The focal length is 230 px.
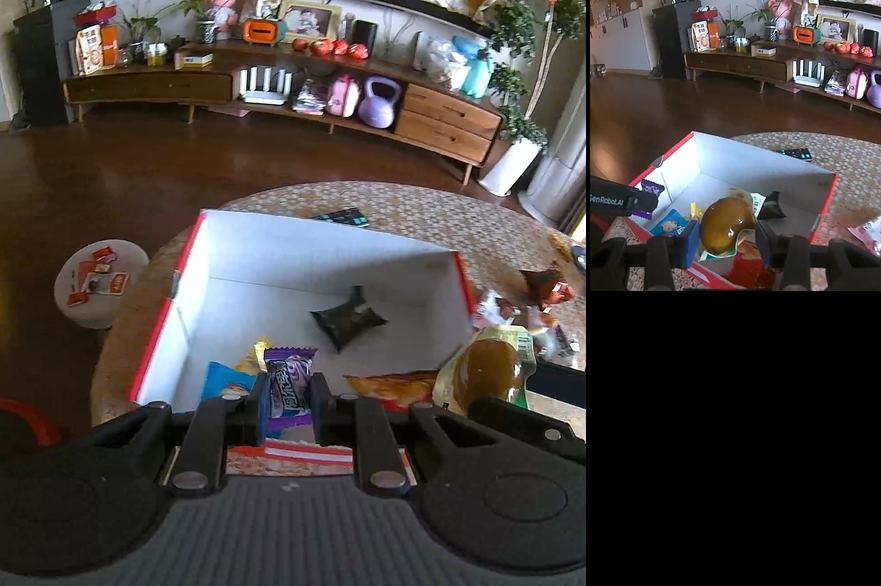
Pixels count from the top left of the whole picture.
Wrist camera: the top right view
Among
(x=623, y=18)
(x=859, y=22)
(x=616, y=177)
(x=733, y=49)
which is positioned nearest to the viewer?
(x=616, y=177)

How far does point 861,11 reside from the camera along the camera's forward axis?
1.327m

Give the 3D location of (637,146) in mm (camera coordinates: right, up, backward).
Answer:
(-700, 3, -1563)

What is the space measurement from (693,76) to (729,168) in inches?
87.19

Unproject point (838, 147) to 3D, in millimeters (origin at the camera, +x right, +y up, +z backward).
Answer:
(260, -1, -546)

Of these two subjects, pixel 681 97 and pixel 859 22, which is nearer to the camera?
pixel 859 22

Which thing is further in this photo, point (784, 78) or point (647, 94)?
point (647, 94)

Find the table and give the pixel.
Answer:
[872, 158]

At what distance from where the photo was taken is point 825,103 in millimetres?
1826

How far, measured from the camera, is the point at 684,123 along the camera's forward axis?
1762 millimetres

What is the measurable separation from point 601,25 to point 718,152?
398.6cm

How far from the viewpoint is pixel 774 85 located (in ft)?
7.134

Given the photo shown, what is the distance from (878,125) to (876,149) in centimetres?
124.2

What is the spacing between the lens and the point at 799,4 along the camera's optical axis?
5.144ft

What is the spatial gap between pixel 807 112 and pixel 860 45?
2.374 ft

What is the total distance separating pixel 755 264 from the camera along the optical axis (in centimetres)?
25.5

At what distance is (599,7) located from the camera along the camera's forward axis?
302.8cm

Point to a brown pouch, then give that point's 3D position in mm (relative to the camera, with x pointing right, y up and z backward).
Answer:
(725,228), at (-6, -47, -125)

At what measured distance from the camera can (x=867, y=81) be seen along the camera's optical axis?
143.0 cm
